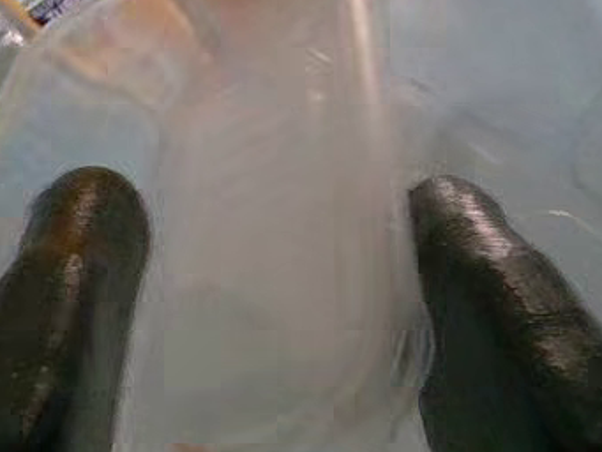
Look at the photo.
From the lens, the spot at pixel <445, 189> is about 9.1 cm away.
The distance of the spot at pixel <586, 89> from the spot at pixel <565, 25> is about 2.2 cm.
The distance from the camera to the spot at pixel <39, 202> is 9.3 cm.
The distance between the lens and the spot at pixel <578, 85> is 14.5 cm.
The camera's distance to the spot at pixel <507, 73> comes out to 15.8 cm.
